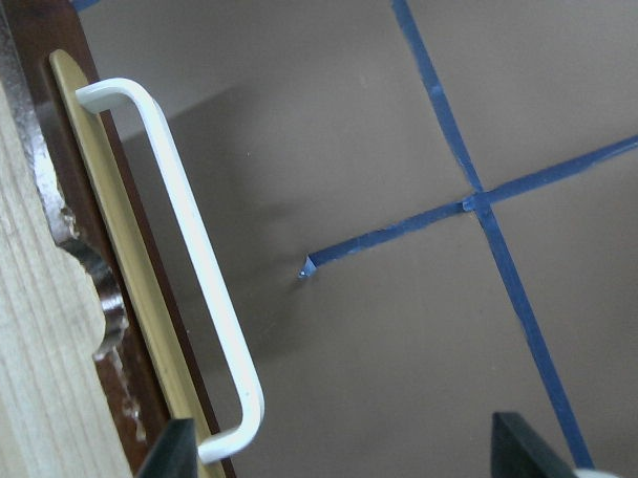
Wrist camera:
Operator: tool tip to the white handle @ (105, 94), distance please
A. 0.165 meters
B. 0.111 meters
C. 0.246 meters
Robot: A
